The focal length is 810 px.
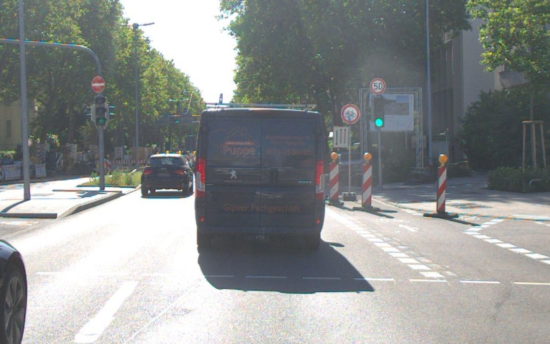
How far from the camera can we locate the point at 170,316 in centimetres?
781

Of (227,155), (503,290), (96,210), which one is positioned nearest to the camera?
(503,290)

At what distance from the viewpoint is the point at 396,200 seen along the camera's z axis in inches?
1003

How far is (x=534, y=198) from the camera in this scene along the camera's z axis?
2386 centimetres

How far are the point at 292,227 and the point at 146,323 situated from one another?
4903 millimetres

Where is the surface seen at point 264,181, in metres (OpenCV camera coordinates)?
(-0.15, 0.13, 12.09)

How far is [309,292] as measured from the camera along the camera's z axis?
30.0ft

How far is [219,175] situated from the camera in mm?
12056

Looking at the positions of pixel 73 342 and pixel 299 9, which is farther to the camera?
pixel 299 9

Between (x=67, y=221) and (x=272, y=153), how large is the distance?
25.4 feet

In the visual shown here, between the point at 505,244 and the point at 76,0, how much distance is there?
52.1 metres

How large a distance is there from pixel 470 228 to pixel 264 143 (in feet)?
22.7

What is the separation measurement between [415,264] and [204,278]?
330 cm

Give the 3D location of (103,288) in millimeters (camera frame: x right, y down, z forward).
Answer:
(-1946, 1260, 9199)

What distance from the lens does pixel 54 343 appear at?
673 centimetres

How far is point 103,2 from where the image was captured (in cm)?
7336

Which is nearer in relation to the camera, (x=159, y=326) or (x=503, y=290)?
(x=159, y=326)

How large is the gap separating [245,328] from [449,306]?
239cm

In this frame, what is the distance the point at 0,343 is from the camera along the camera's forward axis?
5.60 meters

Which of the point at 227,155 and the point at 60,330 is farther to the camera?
the point at 227,155

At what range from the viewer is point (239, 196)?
1214 centimetres

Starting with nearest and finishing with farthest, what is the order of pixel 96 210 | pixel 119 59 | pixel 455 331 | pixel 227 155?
1. pixel 455 331
2. pixel 227 155
3. pixel 96 210
4. pixel 119 59

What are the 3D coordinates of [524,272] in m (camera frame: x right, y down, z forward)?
(3.39, 1.30, 11.17)
